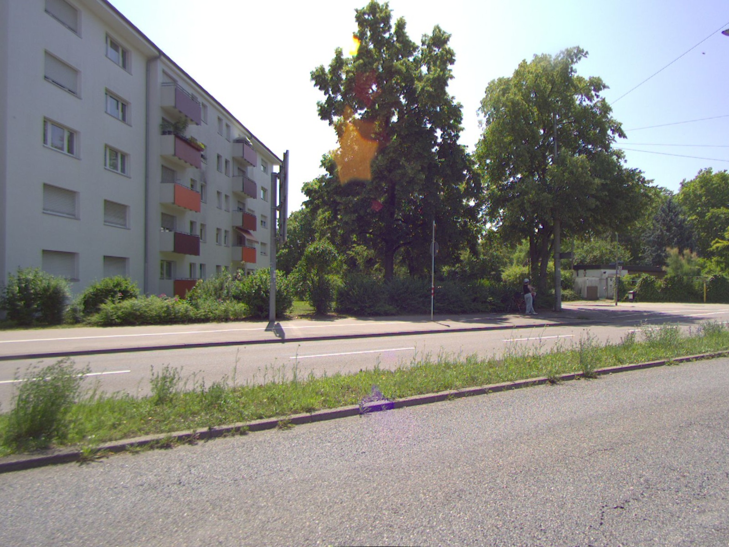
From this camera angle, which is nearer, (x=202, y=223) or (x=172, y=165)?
(x=172, y=165)

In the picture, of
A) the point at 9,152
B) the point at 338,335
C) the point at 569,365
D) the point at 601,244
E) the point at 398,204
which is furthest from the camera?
the point at 601,244

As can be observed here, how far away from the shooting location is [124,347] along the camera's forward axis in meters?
10.6

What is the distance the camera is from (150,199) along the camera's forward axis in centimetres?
2580

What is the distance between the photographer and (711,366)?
23.5 ft

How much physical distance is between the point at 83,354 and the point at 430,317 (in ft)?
37.9

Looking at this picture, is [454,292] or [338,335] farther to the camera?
[454,292]

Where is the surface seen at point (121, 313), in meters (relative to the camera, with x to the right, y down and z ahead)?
(-8.04, 1.28, 15.22)

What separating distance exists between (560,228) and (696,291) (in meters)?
18.8

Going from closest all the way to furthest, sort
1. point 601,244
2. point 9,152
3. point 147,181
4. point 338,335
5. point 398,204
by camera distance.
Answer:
point 338,335 < point 9,152 < point 147,181 < point 398,204 < point 601,244

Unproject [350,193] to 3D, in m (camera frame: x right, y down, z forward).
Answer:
(-0.72, -4.00, 23.59)

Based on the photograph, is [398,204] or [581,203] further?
[398,204]

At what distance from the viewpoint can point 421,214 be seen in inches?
1073

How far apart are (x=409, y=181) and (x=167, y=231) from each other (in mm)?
14065

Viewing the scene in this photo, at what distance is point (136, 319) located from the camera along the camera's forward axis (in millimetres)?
15300

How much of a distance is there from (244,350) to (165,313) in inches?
273

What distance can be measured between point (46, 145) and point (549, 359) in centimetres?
2118

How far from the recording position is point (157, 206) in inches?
1030

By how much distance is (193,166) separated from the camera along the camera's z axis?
3045 centimetres

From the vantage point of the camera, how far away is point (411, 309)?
20415 millimetres

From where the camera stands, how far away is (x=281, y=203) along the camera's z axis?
1494cm

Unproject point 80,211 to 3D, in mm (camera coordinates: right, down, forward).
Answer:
(-12998, -2738, 21150)

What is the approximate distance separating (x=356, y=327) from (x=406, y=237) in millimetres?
15606
